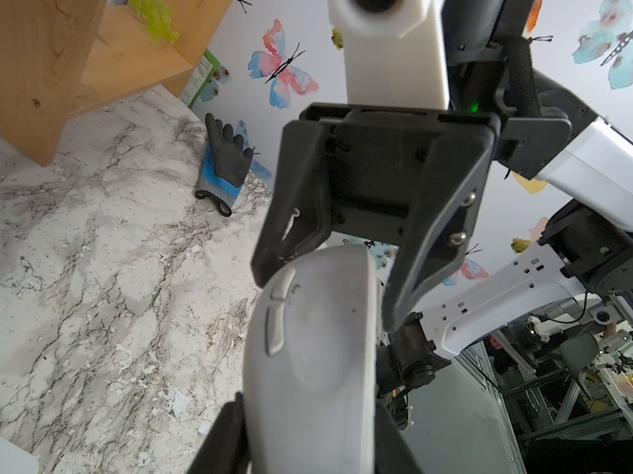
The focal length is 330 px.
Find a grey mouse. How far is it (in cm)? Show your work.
Pixel: (309, 365)
Edges: (243, 380), (375, 382)
Size in the image = sqrt((375 - 243)**2 + (382 - 380)**2) = 132 px
Real size ~ 3.0 cm
Depth = focal length * real size / size in the image = 330 * 3.0 / 132 = 7.5 cm
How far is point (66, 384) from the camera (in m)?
0.287
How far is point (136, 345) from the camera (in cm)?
34.6
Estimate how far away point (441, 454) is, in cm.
59.3
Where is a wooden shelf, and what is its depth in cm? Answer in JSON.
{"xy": [7, 64], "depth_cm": 32.7}
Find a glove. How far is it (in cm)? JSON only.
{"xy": [226, 164], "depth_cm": 61.0}
